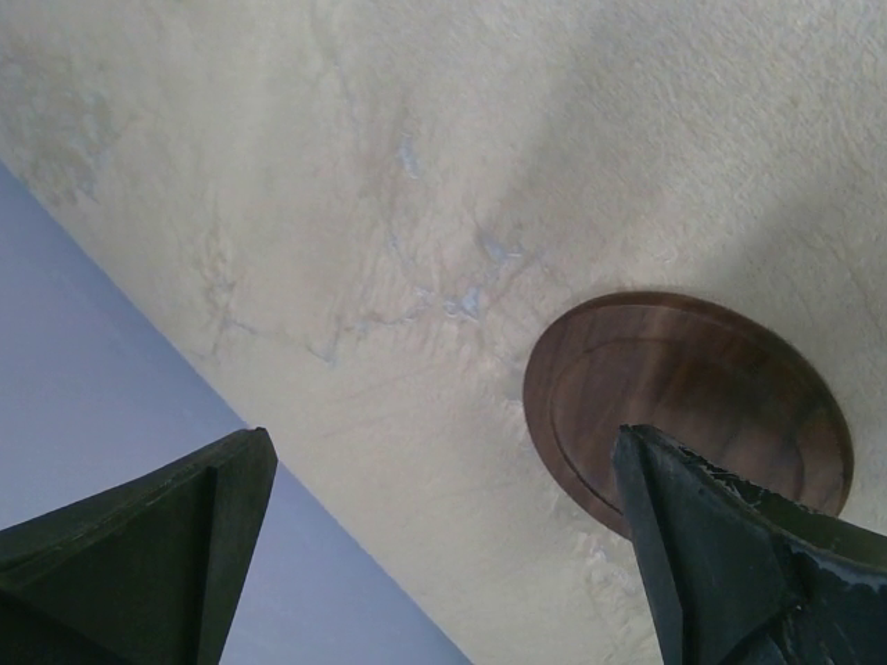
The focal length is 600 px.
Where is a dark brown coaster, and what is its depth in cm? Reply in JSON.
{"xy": [685, 389], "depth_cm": 15.4}
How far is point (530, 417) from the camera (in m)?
0.191
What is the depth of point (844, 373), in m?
0.134
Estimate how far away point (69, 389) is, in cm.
32.7
